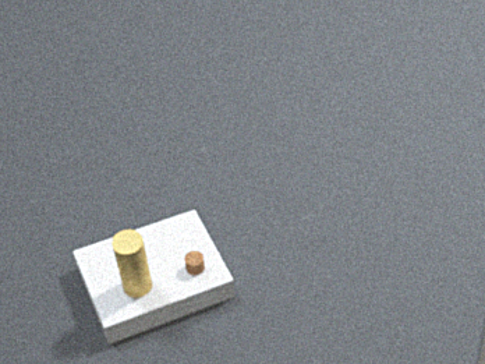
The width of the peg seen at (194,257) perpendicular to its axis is 12 mm.
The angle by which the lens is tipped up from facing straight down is 45°.
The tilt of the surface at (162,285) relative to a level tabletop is 0°.
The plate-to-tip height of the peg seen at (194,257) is 9 mm.
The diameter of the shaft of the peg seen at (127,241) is 17 mm.
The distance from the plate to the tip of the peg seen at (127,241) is 39 mm.
